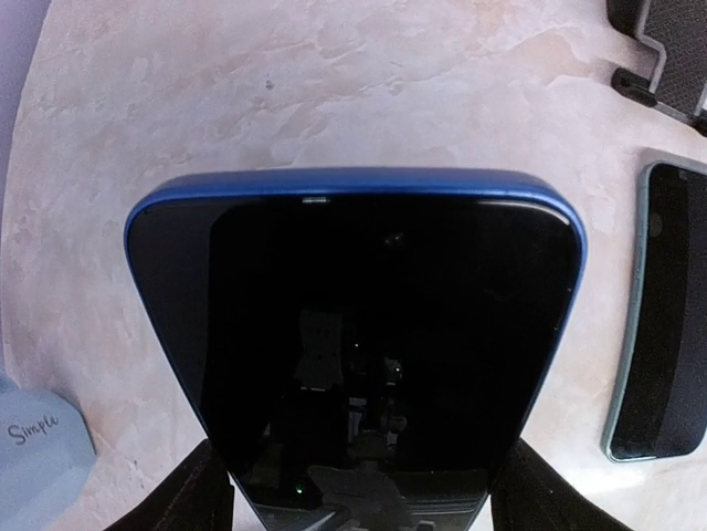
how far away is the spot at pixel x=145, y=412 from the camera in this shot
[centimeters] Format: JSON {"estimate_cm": 17.5}
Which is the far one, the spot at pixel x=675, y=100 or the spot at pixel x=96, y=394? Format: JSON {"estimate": "spot at pixel x=96, y=394"}
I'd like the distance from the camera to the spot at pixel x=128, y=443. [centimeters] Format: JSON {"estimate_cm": 17.6}
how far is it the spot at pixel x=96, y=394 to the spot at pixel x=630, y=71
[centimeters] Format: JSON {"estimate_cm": 32.5}
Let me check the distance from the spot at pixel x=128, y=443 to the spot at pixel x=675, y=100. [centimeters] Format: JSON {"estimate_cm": 33.7}
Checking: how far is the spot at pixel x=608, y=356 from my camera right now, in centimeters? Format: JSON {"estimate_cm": 15.1}
